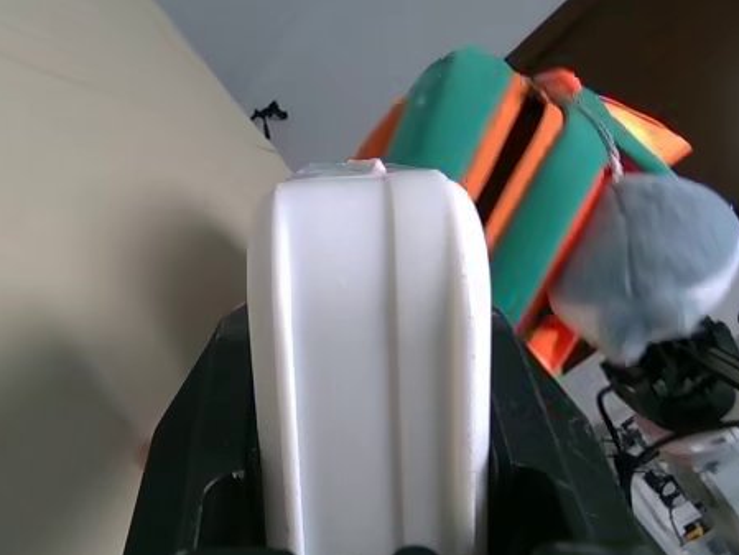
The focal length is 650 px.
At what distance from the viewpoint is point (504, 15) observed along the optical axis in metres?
2.415

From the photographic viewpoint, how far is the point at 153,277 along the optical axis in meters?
0.419

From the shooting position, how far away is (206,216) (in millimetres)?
565

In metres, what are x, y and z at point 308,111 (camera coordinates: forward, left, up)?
(2.654, 0.249, 0.673)

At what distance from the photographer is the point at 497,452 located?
3.37 inches

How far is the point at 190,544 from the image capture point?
70 mm

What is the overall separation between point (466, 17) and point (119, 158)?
7.240 ft

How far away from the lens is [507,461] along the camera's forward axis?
0.272 feet

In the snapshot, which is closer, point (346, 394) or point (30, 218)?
point (346, 394)

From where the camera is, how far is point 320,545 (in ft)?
0.268

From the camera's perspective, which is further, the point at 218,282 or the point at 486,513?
the point at 218,282

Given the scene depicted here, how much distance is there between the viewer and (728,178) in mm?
2275

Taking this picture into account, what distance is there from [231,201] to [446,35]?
80.84 inches

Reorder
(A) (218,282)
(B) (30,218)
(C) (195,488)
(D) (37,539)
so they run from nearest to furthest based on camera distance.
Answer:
(C) (195,488), (D) (37,539), (B) (30,218), (A) (218,282)

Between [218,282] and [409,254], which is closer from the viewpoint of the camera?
[409,254]

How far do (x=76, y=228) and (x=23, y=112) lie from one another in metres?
0.103

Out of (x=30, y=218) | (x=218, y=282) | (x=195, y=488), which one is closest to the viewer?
(x=195, y=488)

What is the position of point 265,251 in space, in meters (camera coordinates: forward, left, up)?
(0.082, 0.013, 0.003)

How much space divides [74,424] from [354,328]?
0.242 meters

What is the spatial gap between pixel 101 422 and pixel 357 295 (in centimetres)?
25.2

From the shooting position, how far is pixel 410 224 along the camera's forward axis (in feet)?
0.272

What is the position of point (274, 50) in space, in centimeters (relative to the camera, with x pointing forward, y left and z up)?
(259.3, 38.2, 90.3)
